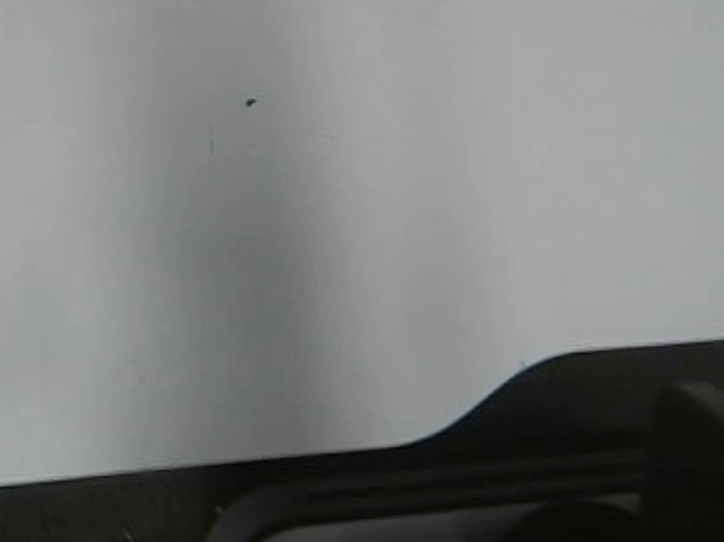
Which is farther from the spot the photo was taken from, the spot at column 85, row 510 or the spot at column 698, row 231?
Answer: the spot at column 85, row 510
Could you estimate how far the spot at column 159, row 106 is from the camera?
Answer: 12 in
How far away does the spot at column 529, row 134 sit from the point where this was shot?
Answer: 14 in
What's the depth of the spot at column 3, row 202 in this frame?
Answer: 12 in
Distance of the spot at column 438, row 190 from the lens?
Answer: 13 in
